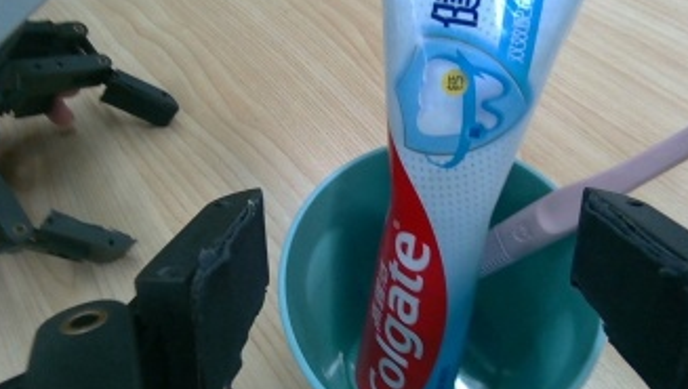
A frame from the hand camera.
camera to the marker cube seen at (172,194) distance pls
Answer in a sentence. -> I'd need a view that shows the marker cube, and this one doesn't.
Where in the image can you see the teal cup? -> (306,255)
